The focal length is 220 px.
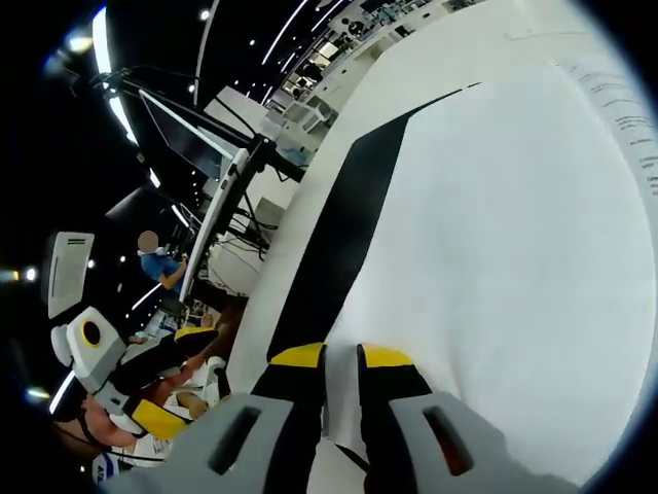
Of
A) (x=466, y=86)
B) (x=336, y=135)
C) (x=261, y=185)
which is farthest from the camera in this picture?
(x=261, y=185)

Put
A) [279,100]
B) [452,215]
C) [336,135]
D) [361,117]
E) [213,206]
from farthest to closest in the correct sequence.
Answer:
[279,100] > [336,135] > [361,117] > [213,206] > [452,215]

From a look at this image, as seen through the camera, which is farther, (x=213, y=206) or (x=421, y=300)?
(x=213, y=206)

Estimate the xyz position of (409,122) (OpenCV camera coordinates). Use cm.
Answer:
(7.8, -13.9, 19.6)

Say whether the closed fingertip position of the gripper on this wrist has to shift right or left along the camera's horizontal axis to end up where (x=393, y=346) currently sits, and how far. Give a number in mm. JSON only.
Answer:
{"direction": "right", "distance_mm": 26}

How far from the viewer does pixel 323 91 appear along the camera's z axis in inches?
82.53

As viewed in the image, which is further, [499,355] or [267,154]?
[267,154]

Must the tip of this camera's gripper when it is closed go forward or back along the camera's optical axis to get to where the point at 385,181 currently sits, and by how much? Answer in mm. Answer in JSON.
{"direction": "forward", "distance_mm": 60}

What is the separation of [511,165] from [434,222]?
6.1cm

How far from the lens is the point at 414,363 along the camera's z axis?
0.09m

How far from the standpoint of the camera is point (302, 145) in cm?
322.7

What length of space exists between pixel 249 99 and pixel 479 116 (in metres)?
4.93

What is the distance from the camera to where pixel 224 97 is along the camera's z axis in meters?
3.22

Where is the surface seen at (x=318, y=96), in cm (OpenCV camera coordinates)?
(-23.9, -194.9, 221.0)

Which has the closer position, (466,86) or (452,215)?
(452,215)

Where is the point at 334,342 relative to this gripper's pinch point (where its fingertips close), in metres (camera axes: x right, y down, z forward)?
(-0.006, 0.002, 0.019)

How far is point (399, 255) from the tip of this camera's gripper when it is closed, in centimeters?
7.0

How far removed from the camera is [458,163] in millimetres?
122

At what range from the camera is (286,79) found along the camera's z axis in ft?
12.54

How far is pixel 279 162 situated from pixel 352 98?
0.27 m

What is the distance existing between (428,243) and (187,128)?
0.36 m

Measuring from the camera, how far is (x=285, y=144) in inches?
136.11

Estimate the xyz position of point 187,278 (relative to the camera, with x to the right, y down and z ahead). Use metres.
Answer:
(-0.228, 0.040, 0.273)

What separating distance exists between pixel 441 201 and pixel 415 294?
61 mm

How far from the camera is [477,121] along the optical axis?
0.381 ft

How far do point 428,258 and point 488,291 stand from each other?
0.04 meters

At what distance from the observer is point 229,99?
3269mm
